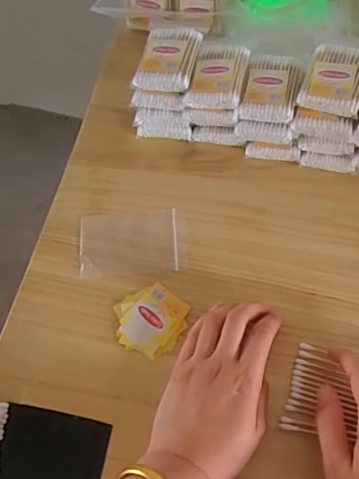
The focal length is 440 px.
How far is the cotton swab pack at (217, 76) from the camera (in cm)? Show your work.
Edges: (225, 44), (209, 109)
Real size ≈ 6.8 cm
Size in the image = √((225 - 209)² + (109 - 44)²) = 67 px
Distance = focal length × real size / size in the image = 440 × 6.8 / 67 = 44.7 cm
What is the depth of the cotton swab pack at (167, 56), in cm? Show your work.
Edges: (177, 27), (158, 92)
Real size ≈ 6.8 cm
Size in the image = √((177 - 158)² + (92 - 27)²) = 68 px
Distance = focal length × real size / size in the image = 440 × 6.8 / 68 = 44.0 cm
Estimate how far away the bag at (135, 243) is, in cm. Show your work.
Edges: (78, 246), (178, 239)
Real size ≈ 9.9 cm
Size in the image = √((178 - 78)² + (246 - 239)²) = 100 px
Distance = focal length × real size / size in the image = 440 × 9.9 / 100 = 43.6 cm
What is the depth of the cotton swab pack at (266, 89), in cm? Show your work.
Edges: (268, 54), (268, 122)
Real size ≈ 6.8 cm
Size in the image = 122 - 54 = 68 px
Distance = focal length × real size / size in the image = 440 × 6.8 / 68 = 44.0 cm
